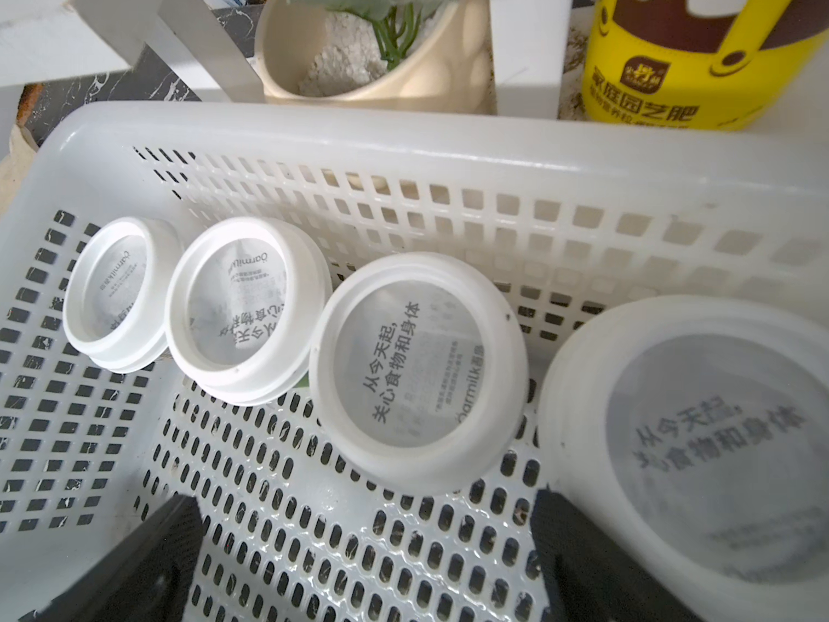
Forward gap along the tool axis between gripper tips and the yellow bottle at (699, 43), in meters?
0.073 m
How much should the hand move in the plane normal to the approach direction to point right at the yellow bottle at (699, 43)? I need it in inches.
4.0 in right; 4.1 in up
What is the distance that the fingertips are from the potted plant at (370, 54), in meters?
0.182 m
